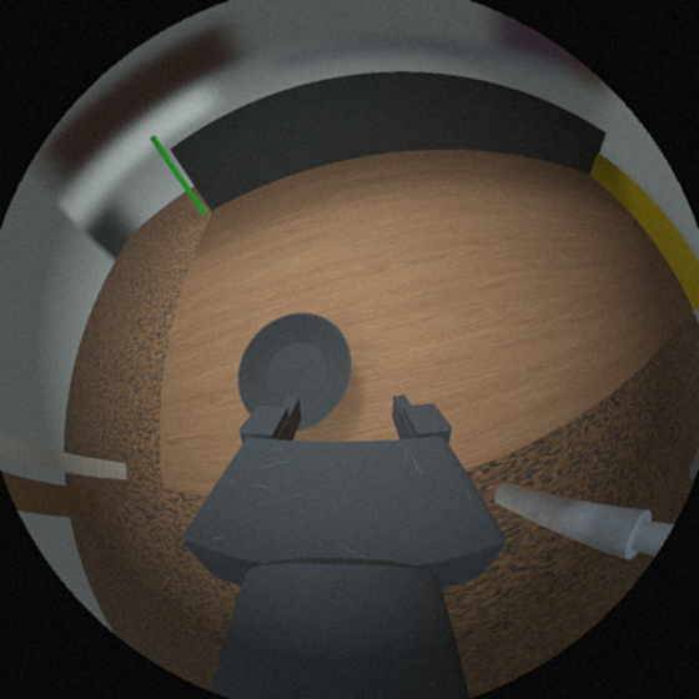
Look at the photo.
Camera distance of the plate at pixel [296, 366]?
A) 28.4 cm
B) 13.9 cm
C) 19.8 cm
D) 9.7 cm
A) 28.4 cm
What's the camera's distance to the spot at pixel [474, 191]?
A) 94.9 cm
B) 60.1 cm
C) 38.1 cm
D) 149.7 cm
C) 38.1 cm
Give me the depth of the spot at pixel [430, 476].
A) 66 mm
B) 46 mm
A) 66 mm
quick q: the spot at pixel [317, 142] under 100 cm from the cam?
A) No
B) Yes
B) Yes
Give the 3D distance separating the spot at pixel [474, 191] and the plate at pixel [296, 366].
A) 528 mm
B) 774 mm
A) 528 mm
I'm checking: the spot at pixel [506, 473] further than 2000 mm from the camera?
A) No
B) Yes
A) No
